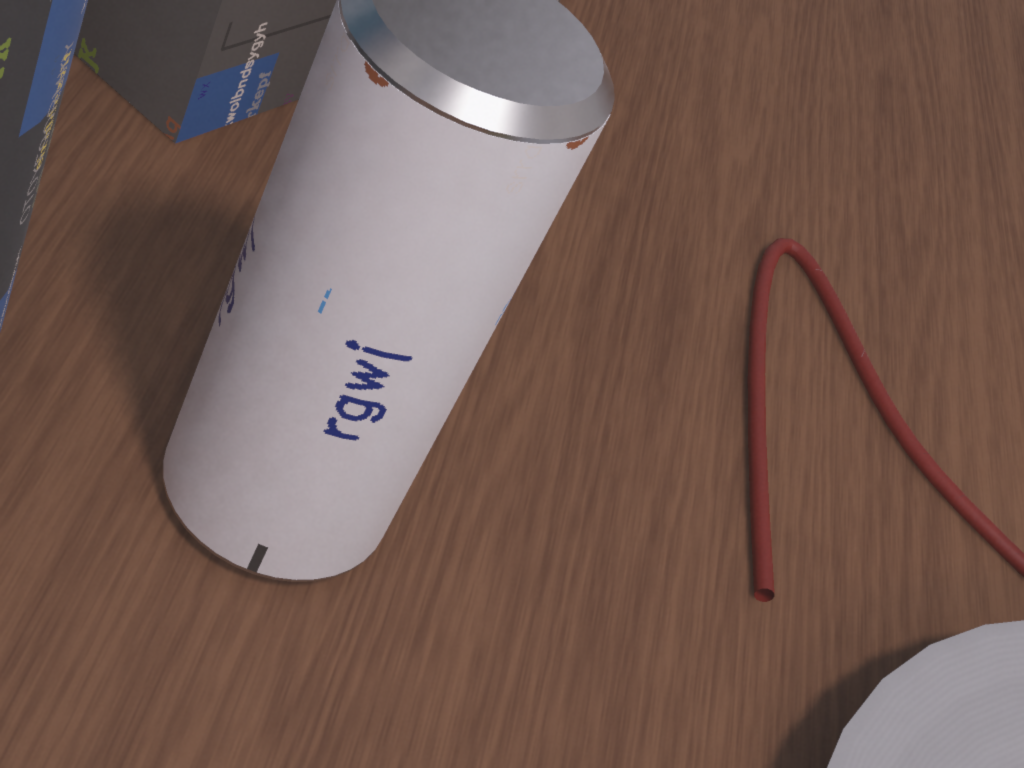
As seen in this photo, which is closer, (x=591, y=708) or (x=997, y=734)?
(x=591, y=708)

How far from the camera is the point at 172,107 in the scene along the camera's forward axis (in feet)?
1.46

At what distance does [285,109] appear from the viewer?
483 mm

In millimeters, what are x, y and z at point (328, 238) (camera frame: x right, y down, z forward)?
(-33, -26, 294)

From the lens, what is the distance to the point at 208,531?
0.35 meters

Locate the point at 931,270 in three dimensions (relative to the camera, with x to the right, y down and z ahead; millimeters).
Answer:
(147, -40, 568)

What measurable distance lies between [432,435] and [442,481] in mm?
62

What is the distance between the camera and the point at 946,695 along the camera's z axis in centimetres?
38.9

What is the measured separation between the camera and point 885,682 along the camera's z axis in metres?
0.38

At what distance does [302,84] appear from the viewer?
0.48m

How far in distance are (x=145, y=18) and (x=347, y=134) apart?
0.18 m

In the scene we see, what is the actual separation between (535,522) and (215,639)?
94mm

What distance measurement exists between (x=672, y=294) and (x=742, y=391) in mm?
40

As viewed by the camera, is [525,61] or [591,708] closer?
[525,61]

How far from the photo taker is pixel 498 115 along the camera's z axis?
273 mm

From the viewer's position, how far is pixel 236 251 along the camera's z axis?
429mm

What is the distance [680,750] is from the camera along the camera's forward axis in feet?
1.21

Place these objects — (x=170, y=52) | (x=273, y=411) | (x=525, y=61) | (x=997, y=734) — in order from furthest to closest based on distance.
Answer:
(x=170, y=52), (x=997, y=734), (x=273, y=411), (x=525, y=61)

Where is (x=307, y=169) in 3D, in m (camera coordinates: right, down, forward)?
(-0.037, -0.039, 0.293)

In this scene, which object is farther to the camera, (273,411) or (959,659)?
(959,659)

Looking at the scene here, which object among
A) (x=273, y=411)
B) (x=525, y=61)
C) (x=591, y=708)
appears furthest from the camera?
(x=591, y=708)

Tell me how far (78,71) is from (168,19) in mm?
39

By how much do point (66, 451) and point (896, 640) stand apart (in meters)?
0.22
